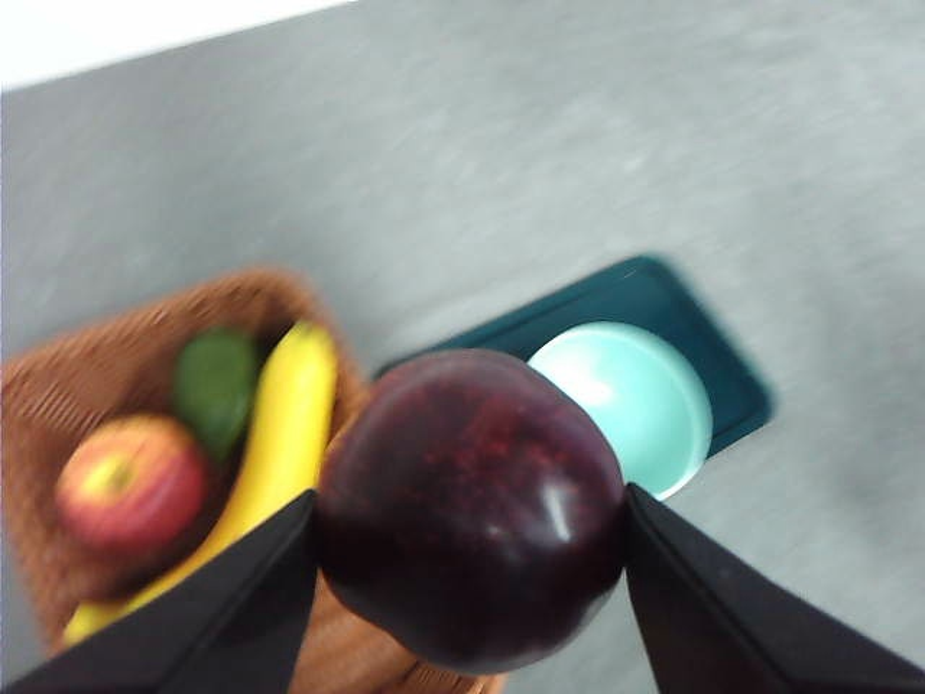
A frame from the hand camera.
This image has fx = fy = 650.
> Can the hand, opened 2.8 centimeters, get around the green fruit at (218, 388)? Reply YES or NO.
NO
> Find the depth of the green fruit at (218, 388). Reply in plain English.
I'd say 38.4 centimeters.
> What's the physical length of the green fruit at (218, 388)? Reply in plain English.
I'd say 7.4 centimeters.
> Kindly provide the distance between the dark maroon plum at (470, 512) and the green fruit at (218, 388). Reply in plain English.
Somewhere around 31.8 centimeters.
